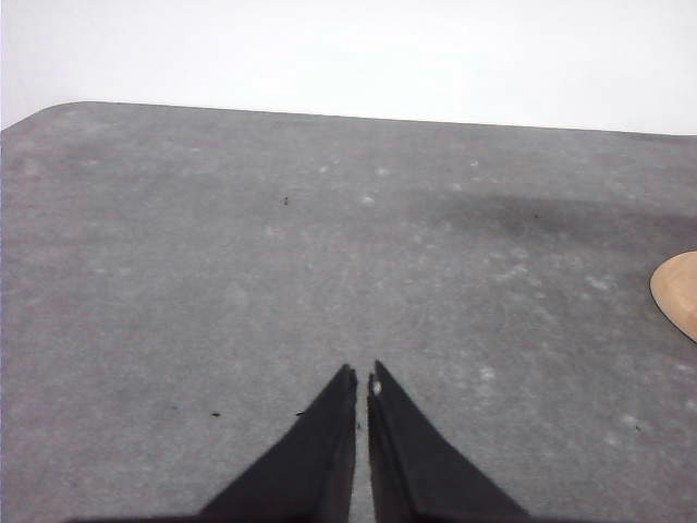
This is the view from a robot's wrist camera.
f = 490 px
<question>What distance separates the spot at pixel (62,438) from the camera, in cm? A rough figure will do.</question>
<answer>It's 24 cm away.</answer>
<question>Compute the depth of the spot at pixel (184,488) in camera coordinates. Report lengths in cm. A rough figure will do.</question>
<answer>It's roughly 22 cm from the lens.</answer>
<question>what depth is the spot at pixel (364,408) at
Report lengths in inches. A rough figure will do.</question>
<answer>I'd estimate 10 in.</answer>
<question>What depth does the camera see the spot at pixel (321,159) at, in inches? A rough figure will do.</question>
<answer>Around 22 in.</answer>
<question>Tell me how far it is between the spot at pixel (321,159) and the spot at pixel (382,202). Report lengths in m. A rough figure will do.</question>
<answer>It's about 0.12 m.</answer>
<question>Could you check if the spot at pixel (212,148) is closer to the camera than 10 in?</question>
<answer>no</answer>
